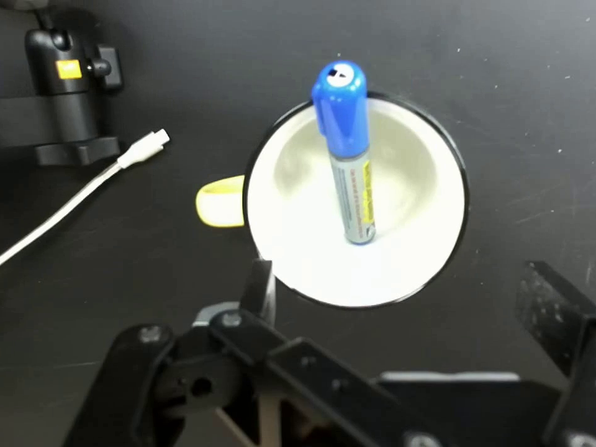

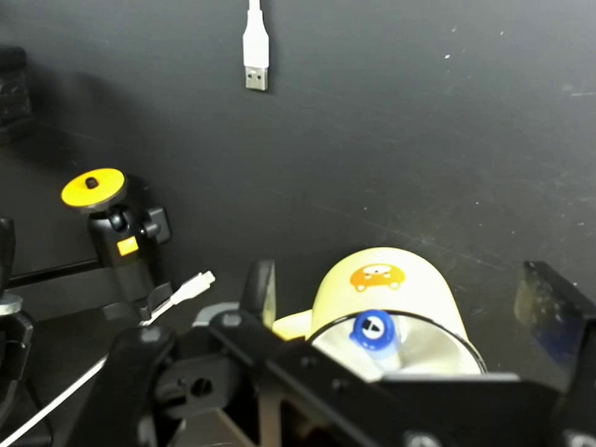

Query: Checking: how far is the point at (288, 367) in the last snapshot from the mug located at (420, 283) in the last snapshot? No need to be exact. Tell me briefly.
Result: About 16 cm.
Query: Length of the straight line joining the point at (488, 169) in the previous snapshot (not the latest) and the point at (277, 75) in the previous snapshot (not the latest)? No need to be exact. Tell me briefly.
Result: Around 14 cm, point to point.
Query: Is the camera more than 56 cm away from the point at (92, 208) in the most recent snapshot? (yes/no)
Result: no
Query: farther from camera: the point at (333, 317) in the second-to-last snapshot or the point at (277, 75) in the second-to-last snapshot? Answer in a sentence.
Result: The point at (333, 317) in the second-to-last snapshot is the more distant one.
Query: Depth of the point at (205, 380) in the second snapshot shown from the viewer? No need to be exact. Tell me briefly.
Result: Close to 11 cm.
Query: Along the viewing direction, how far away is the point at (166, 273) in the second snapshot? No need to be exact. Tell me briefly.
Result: 32 cm, roughly.
